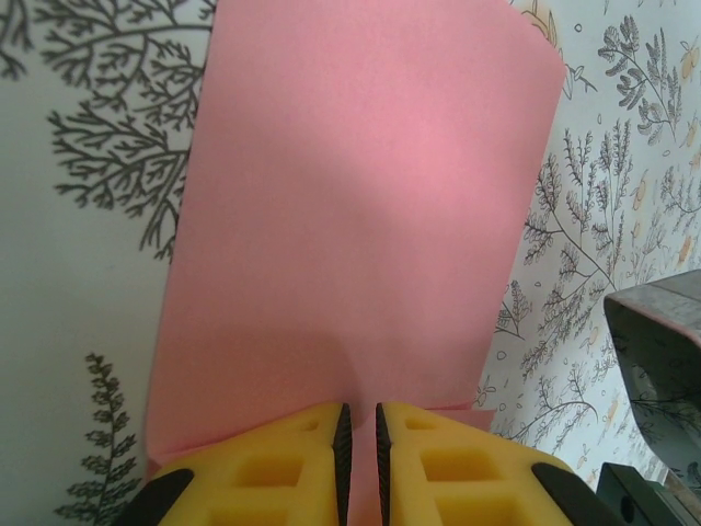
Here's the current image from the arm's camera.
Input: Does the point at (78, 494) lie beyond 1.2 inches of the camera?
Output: Yes
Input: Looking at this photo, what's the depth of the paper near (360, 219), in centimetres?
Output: 8.3
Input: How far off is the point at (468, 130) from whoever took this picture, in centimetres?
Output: 9.8
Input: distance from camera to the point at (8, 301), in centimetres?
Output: 5.0
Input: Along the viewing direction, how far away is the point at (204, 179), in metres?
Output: 0.062
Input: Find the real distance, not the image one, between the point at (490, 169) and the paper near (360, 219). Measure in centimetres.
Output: 4.4
